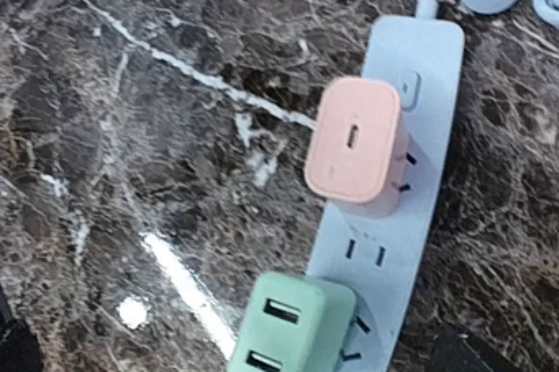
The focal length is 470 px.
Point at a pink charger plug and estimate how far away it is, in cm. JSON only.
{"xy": [358, 152], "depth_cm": 14.8}
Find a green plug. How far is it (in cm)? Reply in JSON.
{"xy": [284, 359], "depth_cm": 12.8}
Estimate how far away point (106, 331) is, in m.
0.241
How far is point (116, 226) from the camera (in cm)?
26.5
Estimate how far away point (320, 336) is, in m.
0.131
